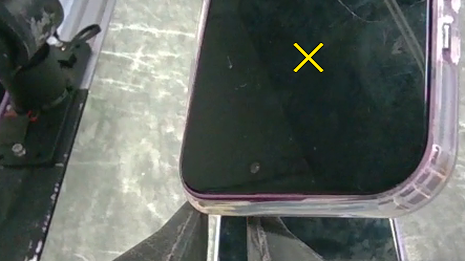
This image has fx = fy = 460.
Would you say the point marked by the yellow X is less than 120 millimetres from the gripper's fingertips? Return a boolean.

true

